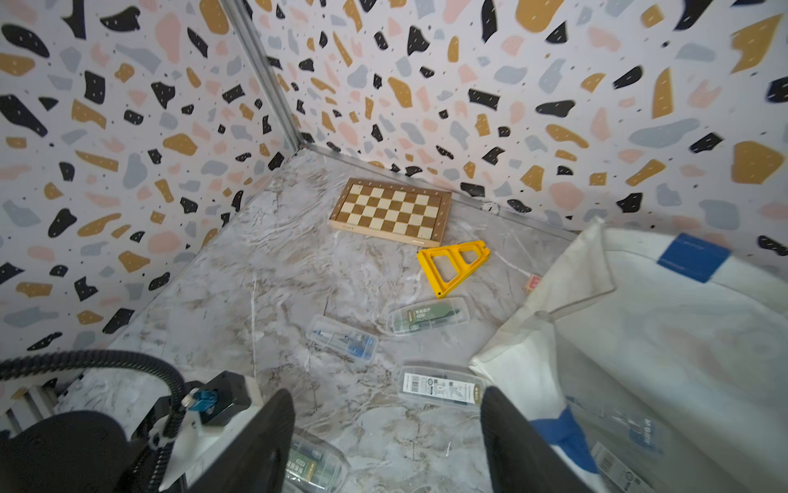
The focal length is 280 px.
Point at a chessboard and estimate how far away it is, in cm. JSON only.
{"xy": [390, 212], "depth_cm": 57.2}
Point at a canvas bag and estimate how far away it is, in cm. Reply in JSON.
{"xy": [682, 333], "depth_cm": 30.4}
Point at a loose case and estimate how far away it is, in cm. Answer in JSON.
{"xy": [441, 386], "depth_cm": 40.3}
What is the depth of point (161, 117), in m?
0.541
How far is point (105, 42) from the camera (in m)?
0.448
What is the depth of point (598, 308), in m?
0.353
